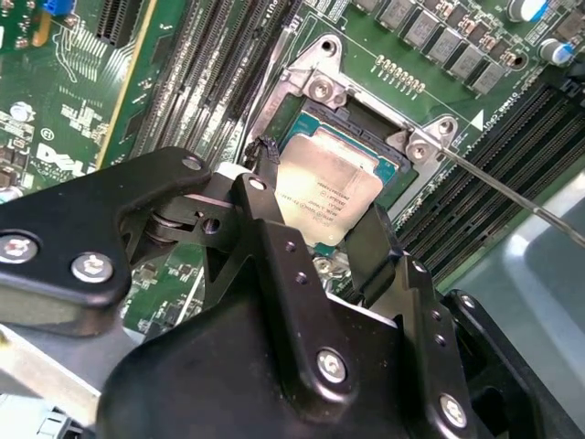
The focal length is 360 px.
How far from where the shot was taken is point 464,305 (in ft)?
0.382

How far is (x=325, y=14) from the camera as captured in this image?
12.4 cm

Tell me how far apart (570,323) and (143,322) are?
8.28 inches

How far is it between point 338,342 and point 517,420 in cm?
5.5

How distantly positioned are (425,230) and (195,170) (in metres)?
0.113

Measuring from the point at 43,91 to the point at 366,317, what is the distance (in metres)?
0.148

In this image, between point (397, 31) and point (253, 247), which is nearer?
point (253, 247)

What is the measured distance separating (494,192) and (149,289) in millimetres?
180

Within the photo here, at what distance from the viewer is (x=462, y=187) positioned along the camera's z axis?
15.8cm

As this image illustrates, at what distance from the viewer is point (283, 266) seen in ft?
0.264

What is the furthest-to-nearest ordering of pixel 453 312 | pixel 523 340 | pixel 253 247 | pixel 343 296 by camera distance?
pixel 343 296
pixel 523 340
pixel 453 312
pixel 253 247

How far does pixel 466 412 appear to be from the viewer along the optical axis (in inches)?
2.76

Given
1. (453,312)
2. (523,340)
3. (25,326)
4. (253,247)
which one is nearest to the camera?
(25,326)

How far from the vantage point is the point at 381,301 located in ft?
0.391

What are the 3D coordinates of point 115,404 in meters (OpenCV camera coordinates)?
(-0.025, 0.027, 0.051)

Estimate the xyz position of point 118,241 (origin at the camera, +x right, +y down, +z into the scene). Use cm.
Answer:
(-3.4, 0.5, 7.2)

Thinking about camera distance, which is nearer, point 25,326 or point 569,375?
point 25,326

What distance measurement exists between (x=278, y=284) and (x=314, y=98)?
0.272ft

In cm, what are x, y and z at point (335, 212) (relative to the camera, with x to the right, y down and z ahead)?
(2.0, -0.2, 16.0)

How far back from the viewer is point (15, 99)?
0.471 ft

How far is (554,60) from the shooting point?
0.123 metres

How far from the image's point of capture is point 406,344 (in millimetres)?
87

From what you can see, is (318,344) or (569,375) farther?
(569,375)
